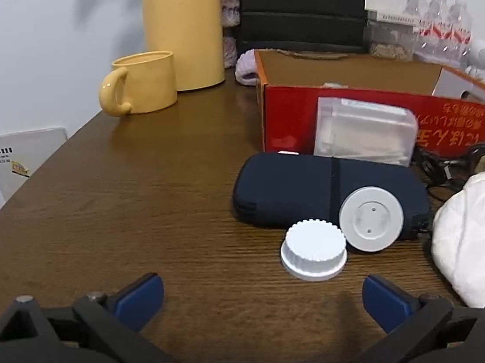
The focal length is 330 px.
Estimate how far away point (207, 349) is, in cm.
14.8
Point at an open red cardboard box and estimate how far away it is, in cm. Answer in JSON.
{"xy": [290, 117], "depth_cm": 28.2}
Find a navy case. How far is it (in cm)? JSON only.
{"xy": [299, 191], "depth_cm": 21.4}
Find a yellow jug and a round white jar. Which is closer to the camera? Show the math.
Yellow jug: pixel (183, 20), depth: about 44.0 cm
Round white jar: pixel (370, 218), depth: about 19.0 cm
Depths: 19.0 < 44.0
Answer: round white jar
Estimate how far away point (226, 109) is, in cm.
42.5
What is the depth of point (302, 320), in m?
0.163
